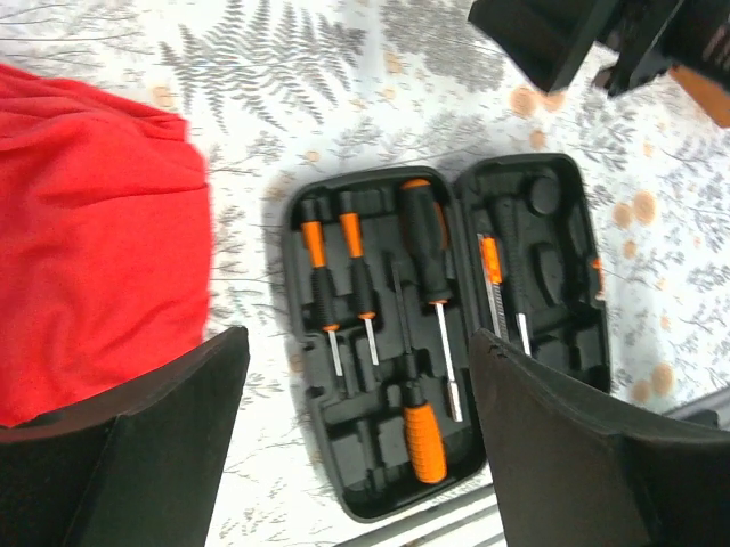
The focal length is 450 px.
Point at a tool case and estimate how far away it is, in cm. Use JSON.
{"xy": [545, 247], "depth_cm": 41.3}
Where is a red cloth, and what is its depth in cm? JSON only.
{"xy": [105, 207], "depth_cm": 24.0}
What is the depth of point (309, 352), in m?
0.302
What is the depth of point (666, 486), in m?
0.054
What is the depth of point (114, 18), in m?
0.280
